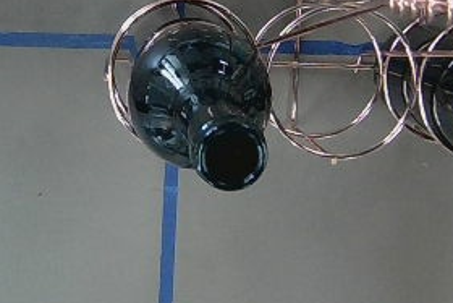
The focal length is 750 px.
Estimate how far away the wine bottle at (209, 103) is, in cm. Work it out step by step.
Actual size ≈ 6.9 cm
Endpoints: (128, 98), (268, 107)
Size in pixels = √((268 − 128)² + (107 − 98)²) = 140 px
Distance = focal length × actual size ÷ size in pixels = 750 × 6.9 ÷ 140 = 37.0 cm
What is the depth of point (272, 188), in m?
0.538
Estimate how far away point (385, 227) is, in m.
0.543
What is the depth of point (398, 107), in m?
0.503
